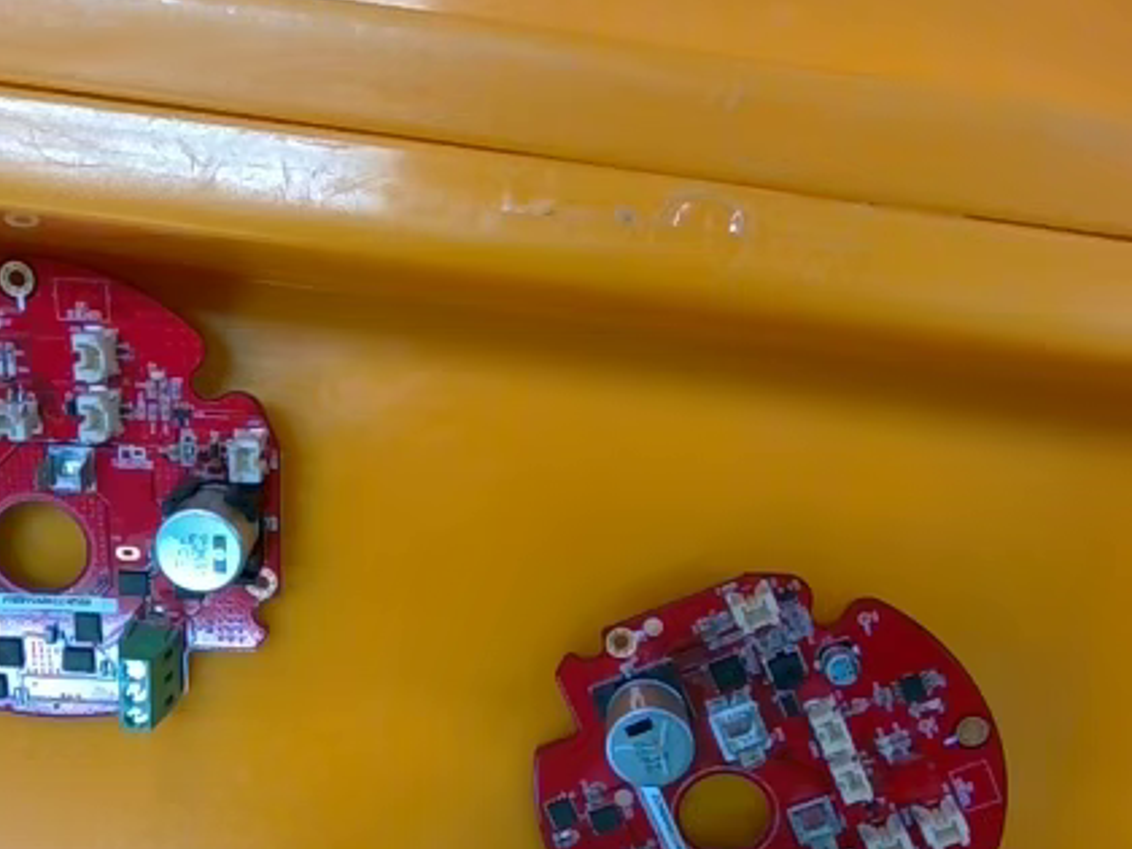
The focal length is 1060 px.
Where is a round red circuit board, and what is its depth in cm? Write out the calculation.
Position in the image: (874, 769)
Endpoints: (537, 786), (1003, 771)
Size in pixels = sqrt((1003 - 537)**2 + (786 - 771)**2) = 466 px
Physical size ~ 9.0 cm
Distance = focal length * physical size / size in pixels = 1060 * 9.0 / 466 = 20.5 cm
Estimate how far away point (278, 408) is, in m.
0.203
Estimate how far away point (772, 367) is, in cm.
20.3
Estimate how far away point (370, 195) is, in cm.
13.5
